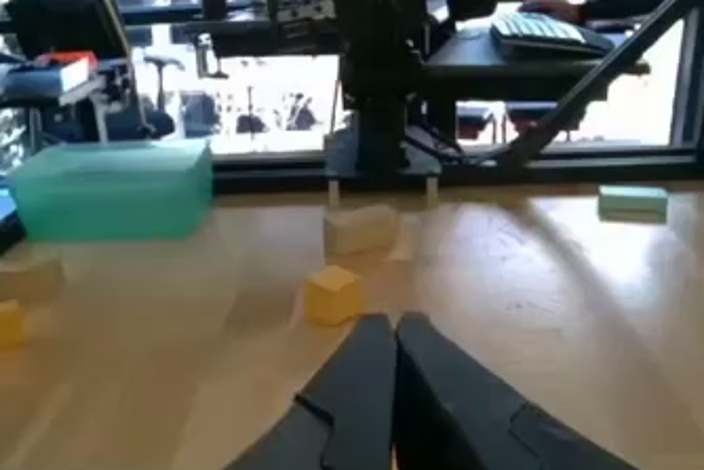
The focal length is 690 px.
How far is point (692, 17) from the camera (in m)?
0.760
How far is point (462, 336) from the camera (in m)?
0.462
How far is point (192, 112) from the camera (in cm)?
313.4
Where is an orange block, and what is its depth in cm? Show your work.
Position in the image: (331, 291)
Endpoints: (304, 296), (363, 296)
Span in pixels = 363 − 304 = 59 px
True span ≈ 4.3 cm
Depth = focal length × true span ÷ span in pixels = 690 × 4.3 ÷ 59 = 50.3 cm
